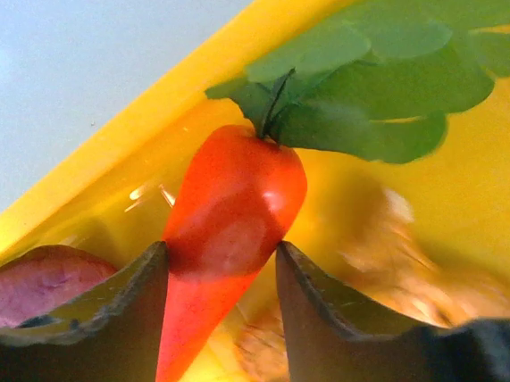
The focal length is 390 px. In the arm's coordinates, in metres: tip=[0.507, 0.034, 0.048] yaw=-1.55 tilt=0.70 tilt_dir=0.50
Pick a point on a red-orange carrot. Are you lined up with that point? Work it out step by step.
Red-orange carrot: pixel (231, 215)
Spot straight below the gripper: (223, 251)
Offset right in the image: about 0.008 m
Offset up in the image: about 0.019 m
Image right, in the arm's axes = (cos(yaw), sin(yaw)) = (cos(-1.55), sin(-1.55)) = (0.021, -1.000)
Image up, in the arm's axes = (-sin(yaw), cos(yaw)) = (1.000, 0.021)
Move = offset right * image right + offset up * image up = 0.008 * (0.021, -1.000) + 0.019 * (1.000, 0.021) = (0.019, -0.008) m
New position = tip + move = (0.507, 0.034) + (0.019, -0.008) = (0.526, 0.026) m
Length of the move = sqrt(0.019^2 + (-0.008)^2) = 0.021 m
Lined up (within 0.02 m)? 0.021 >= 0.02, so no
